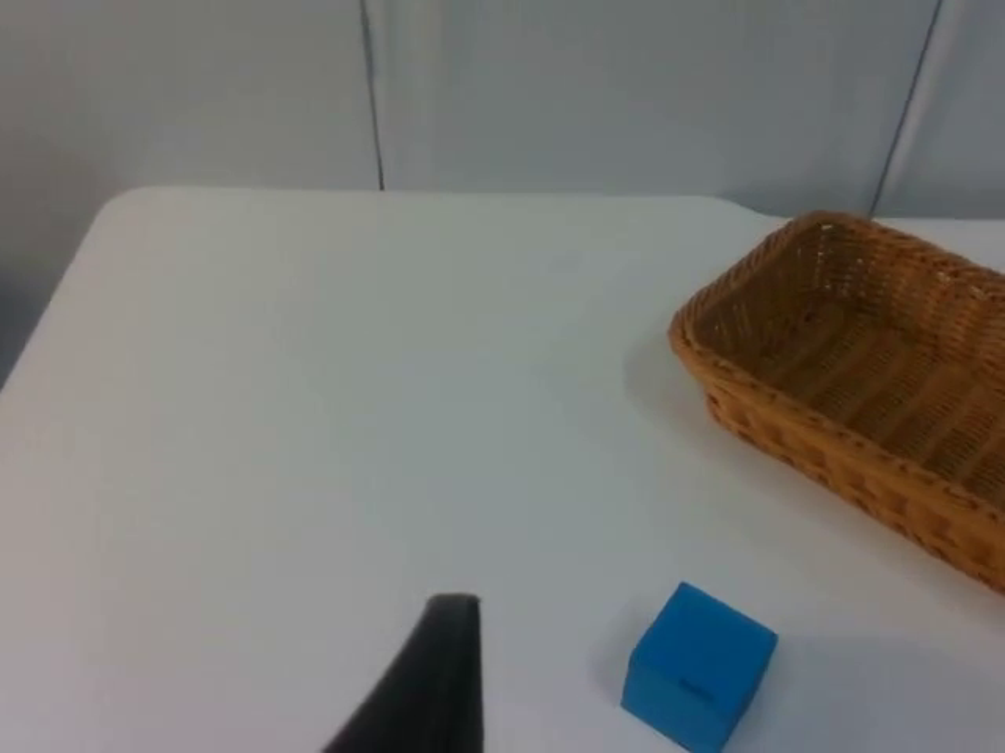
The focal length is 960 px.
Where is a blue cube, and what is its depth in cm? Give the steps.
Pixel: (698, 664)
Edge pixels: (641, 639), (749, 702)
Span in the image = sqrt((749 - 641)**2 + (702 - 639)**2) = 125 px
Real span ~ 5.2 cm
Distance = focal length * real span / span in the image = 960 * 5.2 / 125 = 39.9 cm
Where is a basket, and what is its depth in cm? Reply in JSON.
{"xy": [785, 433], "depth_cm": 53.9}
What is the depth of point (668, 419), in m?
0.595
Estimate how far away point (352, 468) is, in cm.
56.1
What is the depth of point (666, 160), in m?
0.751
